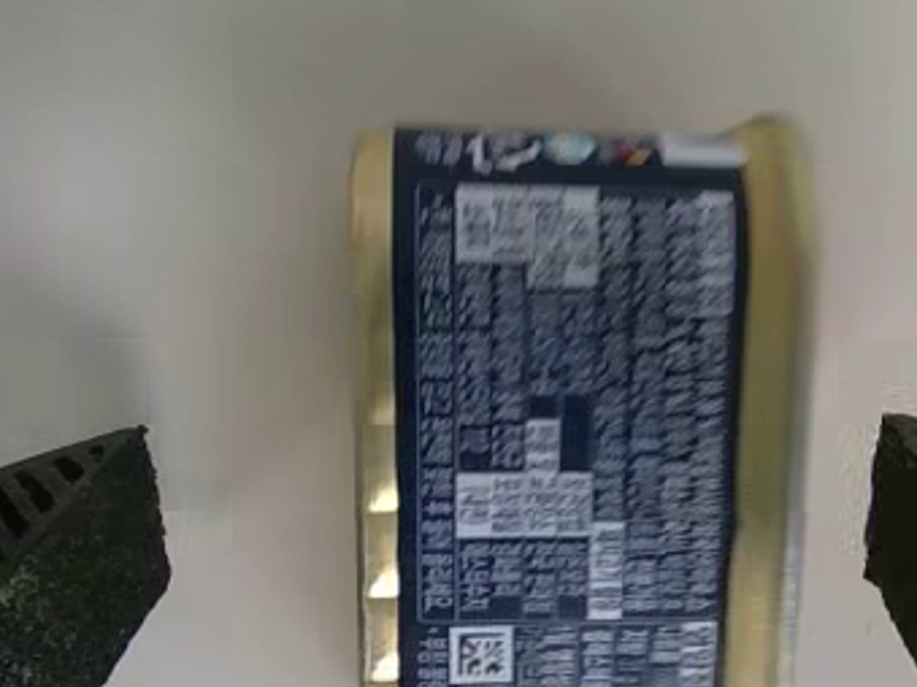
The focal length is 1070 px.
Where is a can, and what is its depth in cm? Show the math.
Pixel: (582, 304)
Edges: (358, 506), (799, 496)
Apparent size = √((799 − 358)² + (506 − 496)²) = 441 px
Actual size ≈ 5.1 cm
Distance from the camera = focal length × actual size / apparent size = 1070 × 5.1 / 441 = 12.4 cm
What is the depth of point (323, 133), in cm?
15.9
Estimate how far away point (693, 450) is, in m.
0.122
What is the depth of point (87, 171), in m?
0.154
